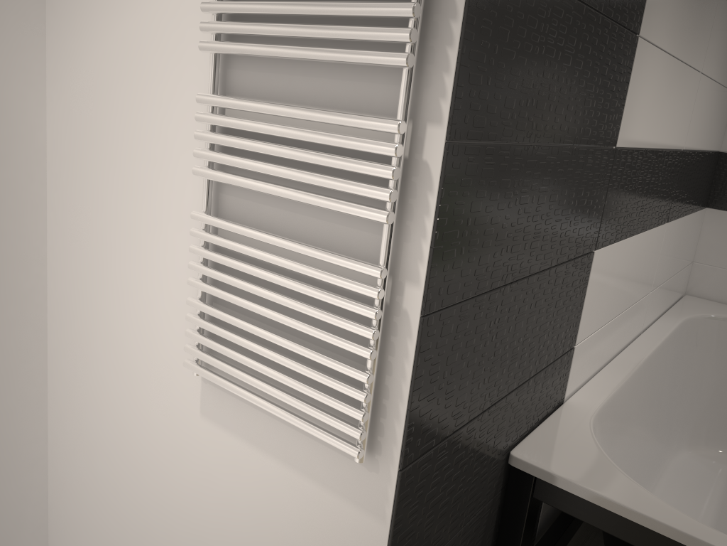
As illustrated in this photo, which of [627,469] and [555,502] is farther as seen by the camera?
[627,469]

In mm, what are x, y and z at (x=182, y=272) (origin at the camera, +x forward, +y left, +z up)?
(1374, 394, -44)

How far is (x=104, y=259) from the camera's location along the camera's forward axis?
61.4 inches

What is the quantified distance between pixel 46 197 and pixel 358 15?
44.8 inches

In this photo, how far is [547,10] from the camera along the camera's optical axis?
112cm

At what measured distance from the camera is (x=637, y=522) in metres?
1.34

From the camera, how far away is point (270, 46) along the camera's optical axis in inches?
42.1

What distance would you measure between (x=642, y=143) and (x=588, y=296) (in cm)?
49

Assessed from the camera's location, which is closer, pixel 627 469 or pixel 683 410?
pixel 627 469

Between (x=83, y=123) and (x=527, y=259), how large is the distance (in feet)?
3.62

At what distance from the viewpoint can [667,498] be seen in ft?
8.31

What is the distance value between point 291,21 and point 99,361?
103cm

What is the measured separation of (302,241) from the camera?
115 centimetres

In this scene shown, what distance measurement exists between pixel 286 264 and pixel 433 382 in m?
0.33

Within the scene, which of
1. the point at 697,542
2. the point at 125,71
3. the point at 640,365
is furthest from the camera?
the point at 640,365

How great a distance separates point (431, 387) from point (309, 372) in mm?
216

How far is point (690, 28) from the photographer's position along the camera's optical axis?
2.00m

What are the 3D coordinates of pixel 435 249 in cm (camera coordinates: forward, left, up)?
(99, -11, 0)

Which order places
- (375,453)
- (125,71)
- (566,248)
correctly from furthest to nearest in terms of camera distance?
(566,248)
(125,71)
(375,453)

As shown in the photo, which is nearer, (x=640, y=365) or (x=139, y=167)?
(x=139, y=167)

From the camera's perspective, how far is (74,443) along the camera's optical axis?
176 cm

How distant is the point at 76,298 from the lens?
1662 millimetres

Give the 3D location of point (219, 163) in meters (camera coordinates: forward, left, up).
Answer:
(1.19, 0.27, 0.17)
